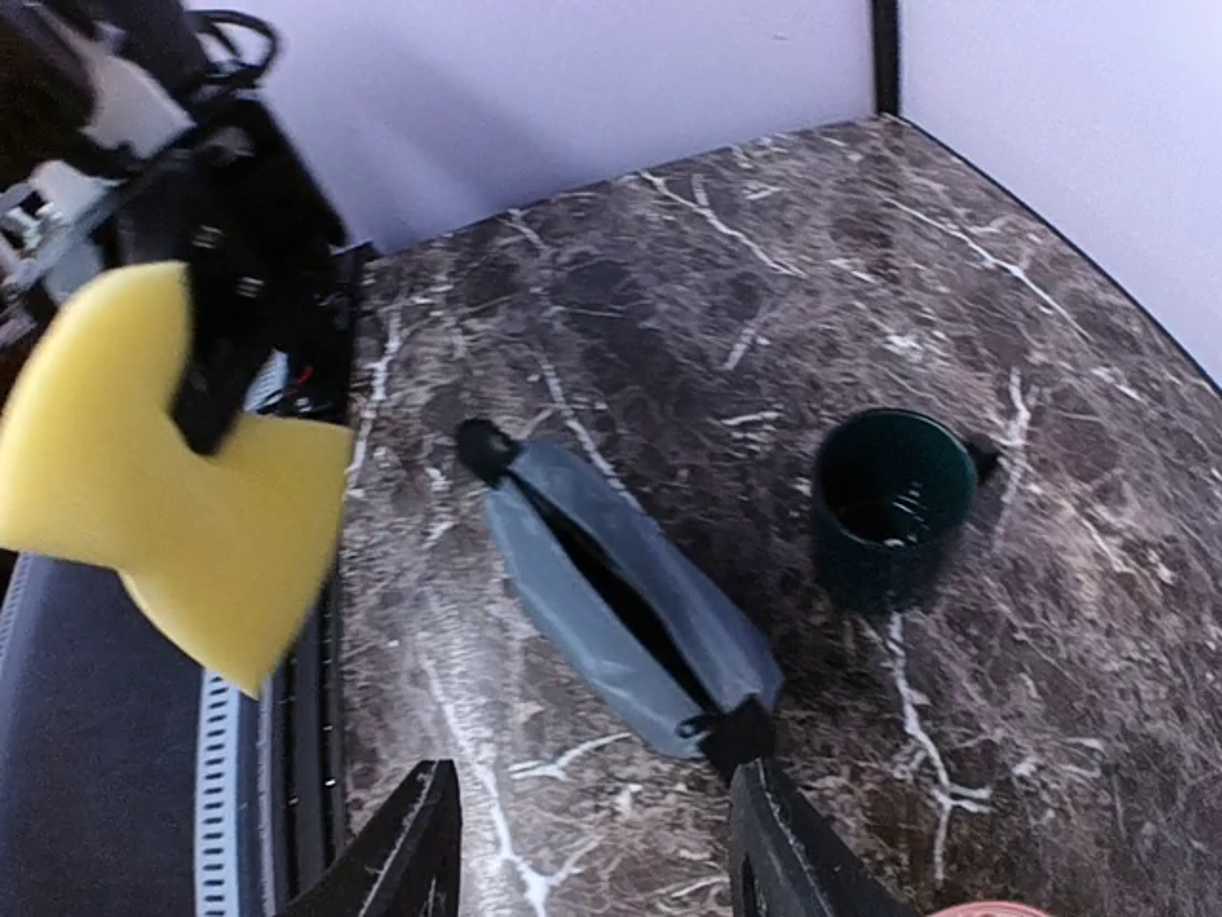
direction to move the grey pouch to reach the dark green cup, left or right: right
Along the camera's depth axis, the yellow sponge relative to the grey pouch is closer.
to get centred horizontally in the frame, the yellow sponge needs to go right.
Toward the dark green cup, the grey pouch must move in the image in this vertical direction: up.
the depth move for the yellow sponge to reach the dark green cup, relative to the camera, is farther
